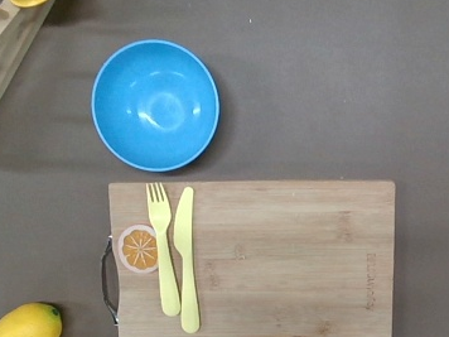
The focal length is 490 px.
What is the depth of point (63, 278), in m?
0.590
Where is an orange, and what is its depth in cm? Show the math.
Position in the image: (138, 251)
Edges: (137, 225), (137, 271)
Size in pixels = 271 - 225 = 46 px
Actual size ≈ 5.5 cm
Depth = focal length * actual size / size in pixels = 490 * 5.5 / 46 = 58.6 cm
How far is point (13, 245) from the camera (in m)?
0.585
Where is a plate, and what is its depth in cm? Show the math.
Position in the image: (154, 94)
Edges: (155, 41), (155, 171)
Size in pixels = 171 - 41 = 130 px
Actual size ≈ 13.3 cm
Depth = focal length * actual size / size in pixels = 490 * 13.3 / 130 = 50.1 cm
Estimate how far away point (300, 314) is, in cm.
57.4
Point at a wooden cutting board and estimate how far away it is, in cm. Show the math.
Position in the image: (294, 256)
Edges: (119, 278), (392, 278)
Size in pixels = 392 - 119 = 273 px
Actual size ≈ 32.0 cm
Depth = focal length * actual size / size in pixels = 490 * 32.0 / 273 = 57.4 cm
